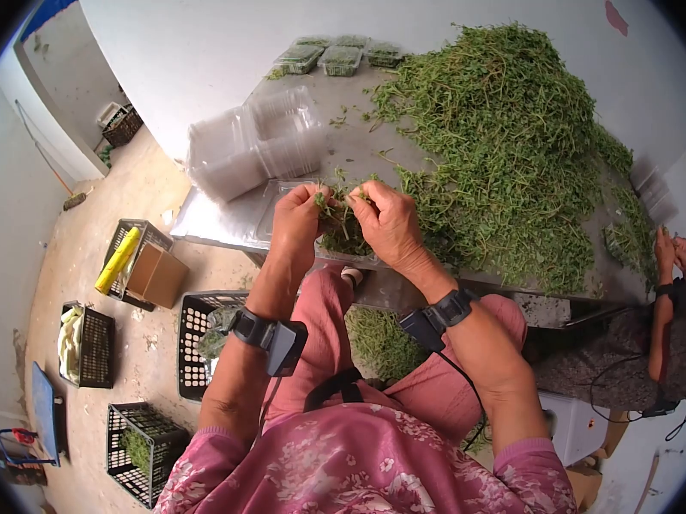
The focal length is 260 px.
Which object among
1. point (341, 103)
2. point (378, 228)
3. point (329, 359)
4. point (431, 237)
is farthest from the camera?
point (341, 103)

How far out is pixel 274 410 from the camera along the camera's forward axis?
16.54 inches

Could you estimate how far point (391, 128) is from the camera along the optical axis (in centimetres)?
52.8

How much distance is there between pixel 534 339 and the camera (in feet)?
3.025

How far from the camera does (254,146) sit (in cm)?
36.1

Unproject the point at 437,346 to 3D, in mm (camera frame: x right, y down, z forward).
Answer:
(122, 115, 310)

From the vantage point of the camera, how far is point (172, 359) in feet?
3.613

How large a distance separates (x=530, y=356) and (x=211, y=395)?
124.5 centimetres

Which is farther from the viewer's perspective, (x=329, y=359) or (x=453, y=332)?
(x=329, y=359)

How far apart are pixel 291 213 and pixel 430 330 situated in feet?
0.725

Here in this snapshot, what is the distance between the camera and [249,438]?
255mm

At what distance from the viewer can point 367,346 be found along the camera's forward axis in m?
1.093

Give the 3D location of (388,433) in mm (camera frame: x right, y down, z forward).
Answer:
(53, 210, 259)

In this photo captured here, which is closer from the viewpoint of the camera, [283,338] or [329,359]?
[283,338]

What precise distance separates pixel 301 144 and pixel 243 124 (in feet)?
0.368

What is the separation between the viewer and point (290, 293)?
309 millimetres

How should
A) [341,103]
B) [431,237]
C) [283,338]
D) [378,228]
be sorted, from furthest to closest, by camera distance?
[341,103] → [431,237] → [378,228] → [283,338]

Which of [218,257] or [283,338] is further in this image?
[218,257]

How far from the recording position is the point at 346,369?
499 mm

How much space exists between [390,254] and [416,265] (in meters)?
0.032

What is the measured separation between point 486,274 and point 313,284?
338mm

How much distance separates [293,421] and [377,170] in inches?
17.42

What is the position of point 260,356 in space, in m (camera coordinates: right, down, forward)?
(-0.100, 0.121, 0.294)
